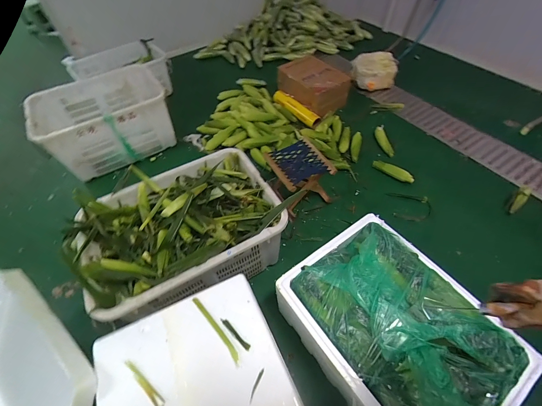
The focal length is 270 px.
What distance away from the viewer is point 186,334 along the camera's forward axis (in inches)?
28.41

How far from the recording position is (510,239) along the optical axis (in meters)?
1.216

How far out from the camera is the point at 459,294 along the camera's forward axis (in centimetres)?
78.6

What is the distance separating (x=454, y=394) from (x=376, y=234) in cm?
44.1

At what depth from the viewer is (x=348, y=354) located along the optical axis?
710mm

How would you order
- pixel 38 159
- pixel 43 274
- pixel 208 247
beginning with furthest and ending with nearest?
pixel 38 159
pixel 43 274
pixel 208 247

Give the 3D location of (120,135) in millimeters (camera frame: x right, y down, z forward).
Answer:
(-835, -374, 1490)

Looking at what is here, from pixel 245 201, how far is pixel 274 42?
2.091 metres

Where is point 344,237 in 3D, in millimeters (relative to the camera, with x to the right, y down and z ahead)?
(253, 118, 930)

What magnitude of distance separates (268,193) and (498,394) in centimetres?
83.2

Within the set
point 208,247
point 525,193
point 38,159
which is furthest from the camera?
point 38,159

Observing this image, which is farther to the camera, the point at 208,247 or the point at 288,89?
the point at 288,89

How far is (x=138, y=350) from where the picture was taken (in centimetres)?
70.9

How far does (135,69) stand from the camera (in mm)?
1580

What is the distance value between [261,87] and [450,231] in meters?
1.586

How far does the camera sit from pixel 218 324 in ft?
2.404

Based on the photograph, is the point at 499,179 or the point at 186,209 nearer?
the point at 186,209

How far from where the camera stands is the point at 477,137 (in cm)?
165.6

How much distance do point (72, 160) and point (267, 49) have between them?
1886mm

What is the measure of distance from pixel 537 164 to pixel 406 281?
1.341 m

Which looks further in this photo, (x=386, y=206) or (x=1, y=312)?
(x=386, y=206)

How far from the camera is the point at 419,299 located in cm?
78.3

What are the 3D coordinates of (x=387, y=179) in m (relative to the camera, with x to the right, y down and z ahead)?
(0.654, -0.132, 1.511)
